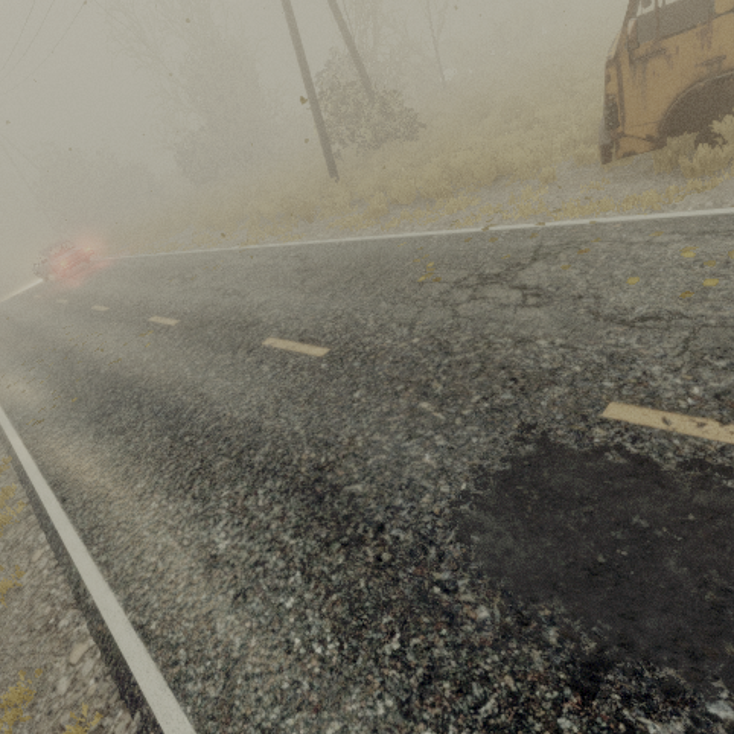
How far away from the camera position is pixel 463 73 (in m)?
26.0

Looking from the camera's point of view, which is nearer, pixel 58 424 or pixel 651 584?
pixel 651 584

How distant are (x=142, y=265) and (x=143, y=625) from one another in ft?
52.4

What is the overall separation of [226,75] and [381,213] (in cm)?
2363

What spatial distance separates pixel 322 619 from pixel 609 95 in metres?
7.91

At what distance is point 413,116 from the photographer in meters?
16.4

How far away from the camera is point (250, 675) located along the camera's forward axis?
3.19m

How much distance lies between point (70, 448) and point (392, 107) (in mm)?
14488

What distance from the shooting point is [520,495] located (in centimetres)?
354

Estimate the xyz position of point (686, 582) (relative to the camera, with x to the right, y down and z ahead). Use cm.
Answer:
(172, 117, 272)

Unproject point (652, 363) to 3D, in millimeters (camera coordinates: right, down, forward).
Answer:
(2314, -21, 4151)

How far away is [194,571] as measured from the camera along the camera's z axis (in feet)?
13.6

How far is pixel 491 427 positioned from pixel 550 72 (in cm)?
1515

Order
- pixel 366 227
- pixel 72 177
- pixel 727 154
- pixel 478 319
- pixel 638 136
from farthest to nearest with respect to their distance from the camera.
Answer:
pixel 72 177 → pixel 366 227 → pixel 638 136 → pixel 727 154 → pixel 478 319

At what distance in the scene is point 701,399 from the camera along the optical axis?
12.0ft

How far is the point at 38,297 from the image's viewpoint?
67.5 feet

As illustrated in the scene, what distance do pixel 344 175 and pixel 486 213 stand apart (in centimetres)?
780

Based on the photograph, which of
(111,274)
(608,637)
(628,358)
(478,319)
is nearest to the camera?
(608,637)

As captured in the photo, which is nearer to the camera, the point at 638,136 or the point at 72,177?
the point at 638,136

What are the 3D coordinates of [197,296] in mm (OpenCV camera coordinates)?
(-3927, -1613, 11031)

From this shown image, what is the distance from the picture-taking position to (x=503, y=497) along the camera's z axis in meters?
3.58

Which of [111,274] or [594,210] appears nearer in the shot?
[594,210]
